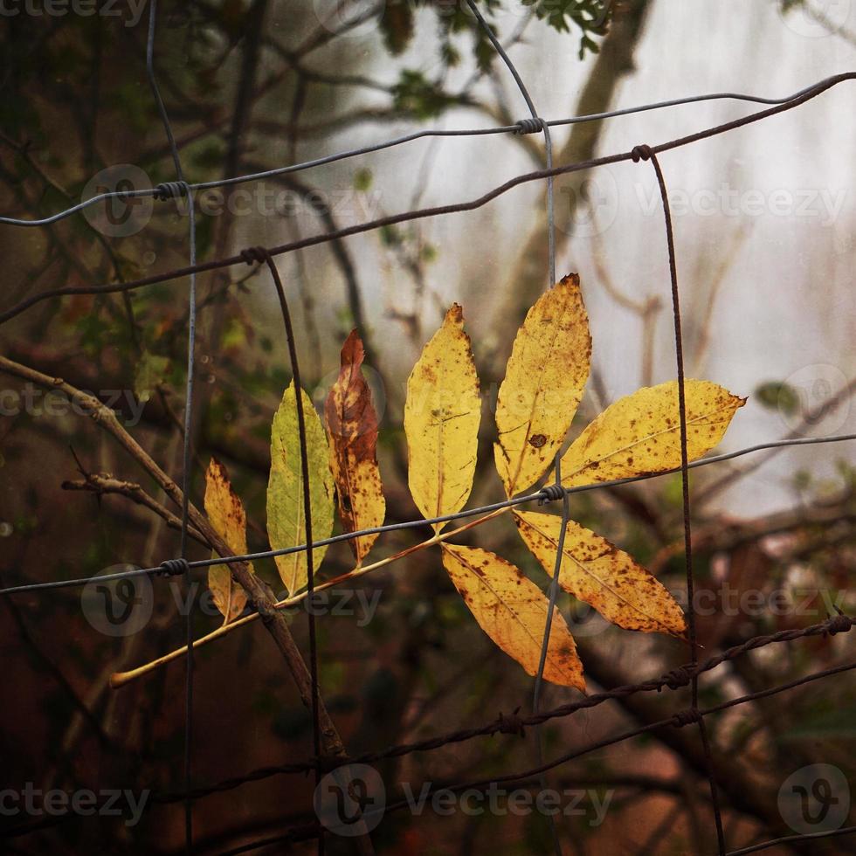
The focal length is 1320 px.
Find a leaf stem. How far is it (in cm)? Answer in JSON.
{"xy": [295, 598], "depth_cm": 47.6}
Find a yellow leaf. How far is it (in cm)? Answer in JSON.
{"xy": [355, 449], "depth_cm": 47.0}
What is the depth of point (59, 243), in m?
0.538
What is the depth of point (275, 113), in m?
0.536
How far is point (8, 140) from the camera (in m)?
0.537
